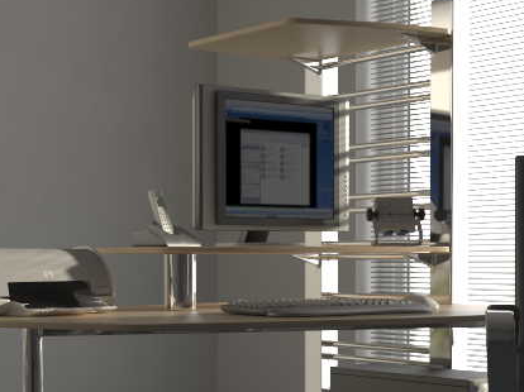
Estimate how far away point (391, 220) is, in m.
3.03
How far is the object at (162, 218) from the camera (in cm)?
285.1
